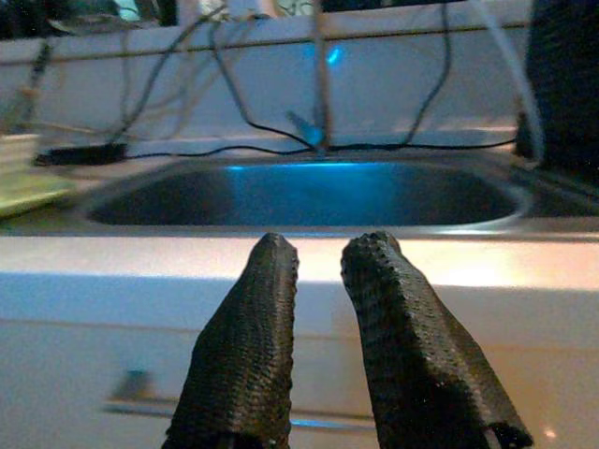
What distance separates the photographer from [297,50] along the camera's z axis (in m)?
0.65

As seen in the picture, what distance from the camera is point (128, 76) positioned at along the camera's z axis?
71.1cm

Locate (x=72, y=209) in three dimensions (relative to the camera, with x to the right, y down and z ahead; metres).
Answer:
(-0.235, -0.009, 0.393)

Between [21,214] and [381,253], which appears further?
[21,214]

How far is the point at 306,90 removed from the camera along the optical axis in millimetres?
673

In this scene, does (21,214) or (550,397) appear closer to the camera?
(550,397)

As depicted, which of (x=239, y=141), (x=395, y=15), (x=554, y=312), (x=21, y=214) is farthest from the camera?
(x=239, y=141)

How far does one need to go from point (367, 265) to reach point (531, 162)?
511 mm

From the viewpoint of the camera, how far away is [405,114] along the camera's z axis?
669 millimetres

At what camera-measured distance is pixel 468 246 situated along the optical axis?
0.791 ft

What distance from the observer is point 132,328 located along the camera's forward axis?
235 mm

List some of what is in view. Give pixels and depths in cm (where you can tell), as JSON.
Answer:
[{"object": "back wall", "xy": [282, 84]}, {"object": "drawer handle", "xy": [140, 407], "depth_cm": 25.4}]

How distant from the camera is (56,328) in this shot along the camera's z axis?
0.811 ft

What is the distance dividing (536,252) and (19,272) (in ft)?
1.06

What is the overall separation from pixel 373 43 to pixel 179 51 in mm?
345

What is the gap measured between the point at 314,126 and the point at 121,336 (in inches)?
20.10

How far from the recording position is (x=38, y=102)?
775mm

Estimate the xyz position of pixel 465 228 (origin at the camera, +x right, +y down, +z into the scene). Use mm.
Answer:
(124, 8, 275)
